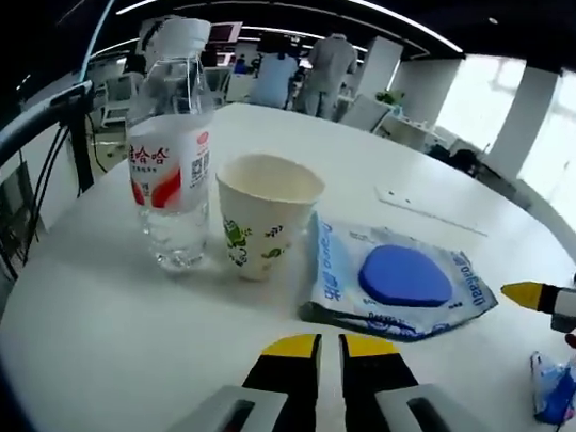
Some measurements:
(1) How big is the empty cream paper cup along its longest side (metres)? Return JSON.
Solution: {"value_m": 0.089}
(2) In this picture, how far from the camera is the empty cream paper cup (metres)? Return JSON.
Solution: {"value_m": 0.134}
